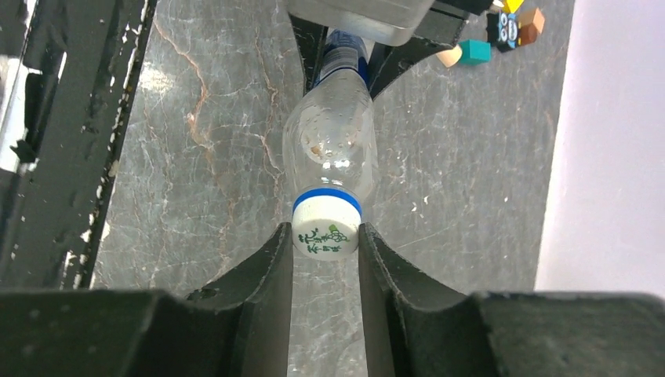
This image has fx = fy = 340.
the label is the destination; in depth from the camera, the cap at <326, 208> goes farther
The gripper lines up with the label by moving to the right.
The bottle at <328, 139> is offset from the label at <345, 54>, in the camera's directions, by 1 centimeter to the left, 6 centimeters down and 5 centimeters back.
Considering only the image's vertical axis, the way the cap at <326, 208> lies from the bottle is down.
